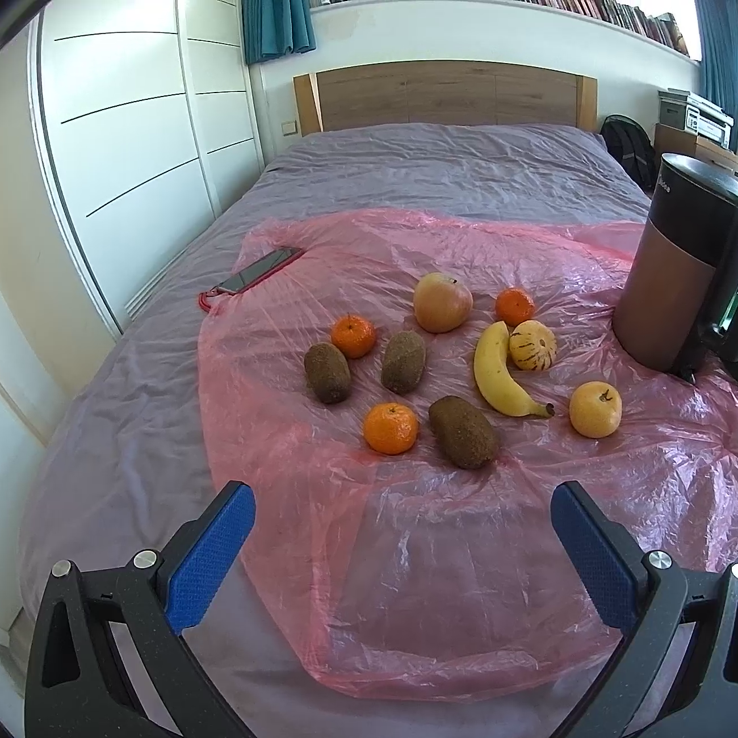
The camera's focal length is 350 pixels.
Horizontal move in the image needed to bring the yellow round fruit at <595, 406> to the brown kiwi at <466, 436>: left.
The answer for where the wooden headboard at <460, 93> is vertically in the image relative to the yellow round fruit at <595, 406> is up.
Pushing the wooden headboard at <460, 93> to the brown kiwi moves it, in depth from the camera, closer
